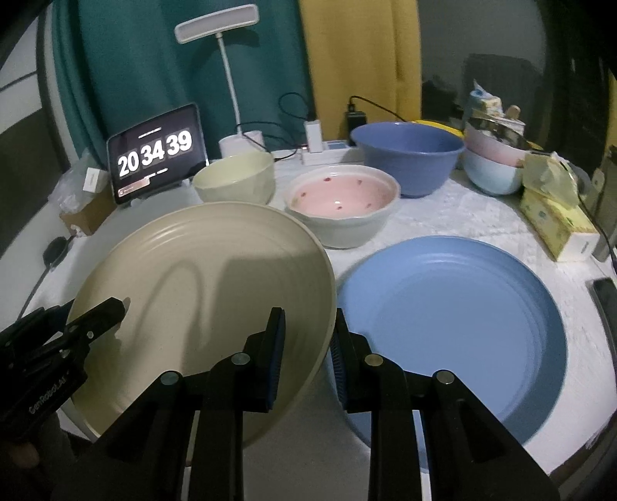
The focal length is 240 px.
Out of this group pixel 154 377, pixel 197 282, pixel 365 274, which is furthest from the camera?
pixel 365 274

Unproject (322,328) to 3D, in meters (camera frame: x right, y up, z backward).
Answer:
(0.008, -0.036, -0.105)

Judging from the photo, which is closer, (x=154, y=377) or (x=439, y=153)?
(x=154, y=377)

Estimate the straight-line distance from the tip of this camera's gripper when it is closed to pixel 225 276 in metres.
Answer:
0.063

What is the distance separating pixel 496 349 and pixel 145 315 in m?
0.263

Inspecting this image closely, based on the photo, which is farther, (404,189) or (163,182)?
(163,182)

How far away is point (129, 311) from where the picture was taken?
0.136 m

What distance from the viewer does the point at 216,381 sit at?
0.203ft

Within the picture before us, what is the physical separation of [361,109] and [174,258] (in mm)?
433

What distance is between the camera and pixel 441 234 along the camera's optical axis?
242mm

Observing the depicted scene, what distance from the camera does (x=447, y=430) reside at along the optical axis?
0.133 ft

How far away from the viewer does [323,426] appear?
123 mm

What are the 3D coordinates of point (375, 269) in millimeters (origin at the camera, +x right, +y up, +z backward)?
(57, -15, -189)

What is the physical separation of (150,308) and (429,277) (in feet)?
0.739

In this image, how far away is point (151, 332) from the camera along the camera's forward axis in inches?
4.96

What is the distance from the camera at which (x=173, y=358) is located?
11.5cm

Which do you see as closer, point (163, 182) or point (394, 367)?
point (394, 367)

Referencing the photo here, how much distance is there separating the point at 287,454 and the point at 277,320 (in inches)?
3.85

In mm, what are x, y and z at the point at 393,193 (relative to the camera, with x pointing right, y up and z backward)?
(89, 59, -224)

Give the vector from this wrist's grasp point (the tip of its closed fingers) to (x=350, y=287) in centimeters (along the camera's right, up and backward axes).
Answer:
(3.3, 0.9, -4.7)

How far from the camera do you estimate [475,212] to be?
0.260 metres

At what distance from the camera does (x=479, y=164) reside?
10.12 inches

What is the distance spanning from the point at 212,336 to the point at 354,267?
14.7 cm

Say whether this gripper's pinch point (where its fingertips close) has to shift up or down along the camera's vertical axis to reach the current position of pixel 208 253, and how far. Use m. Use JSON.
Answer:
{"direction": "up", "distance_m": 0.035}

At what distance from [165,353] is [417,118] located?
1.807ft

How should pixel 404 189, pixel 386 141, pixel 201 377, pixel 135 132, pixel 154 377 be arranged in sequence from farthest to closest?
pixel 135 132 → pixel 386 141 → pixel 404 189 → pixel 154 377 → pixel 201 377

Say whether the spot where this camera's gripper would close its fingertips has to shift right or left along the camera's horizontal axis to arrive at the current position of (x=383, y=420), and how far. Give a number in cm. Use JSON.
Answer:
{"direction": "right", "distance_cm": 1.9}
